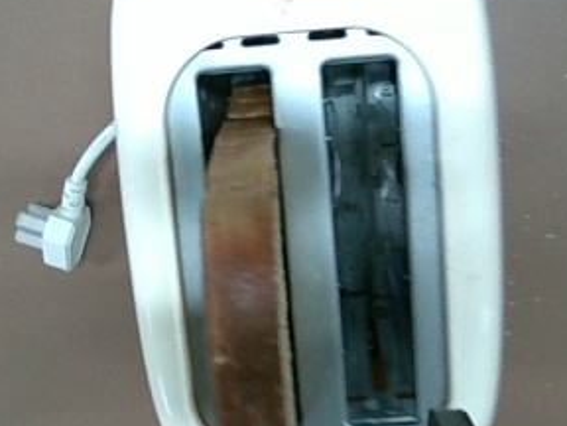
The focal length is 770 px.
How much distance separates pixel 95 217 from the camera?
431mm

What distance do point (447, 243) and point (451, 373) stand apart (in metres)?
0.05

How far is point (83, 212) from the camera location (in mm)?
421

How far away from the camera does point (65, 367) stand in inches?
17.94

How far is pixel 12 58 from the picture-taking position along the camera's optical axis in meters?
0.41

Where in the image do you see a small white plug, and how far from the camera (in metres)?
(54, 231), 0.411 metres

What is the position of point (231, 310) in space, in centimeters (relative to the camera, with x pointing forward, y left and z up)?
(19.2, 1.3, -2.4)

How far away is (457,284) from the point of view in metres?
0.26

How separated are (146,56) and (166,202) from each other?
49mm

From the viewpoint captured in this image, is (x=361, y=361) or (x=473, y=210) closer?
(x=473, y=210)

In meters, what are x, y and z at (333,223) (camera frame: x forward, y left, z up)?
(0.264, -0.017, -0.003)

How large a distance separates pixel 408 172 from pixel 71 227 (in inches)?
8.71

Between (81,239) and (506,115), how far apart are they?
0.24 m

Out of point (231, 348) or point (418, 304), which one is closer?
point (231, 348)

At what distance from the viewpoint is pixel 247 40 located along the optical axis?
0.25 meters

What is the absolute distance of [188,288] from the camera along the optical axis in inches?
10.47

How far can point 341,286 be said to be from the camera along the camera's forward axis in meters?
0.27

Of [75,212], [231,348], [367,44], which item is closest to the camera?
[231,348]
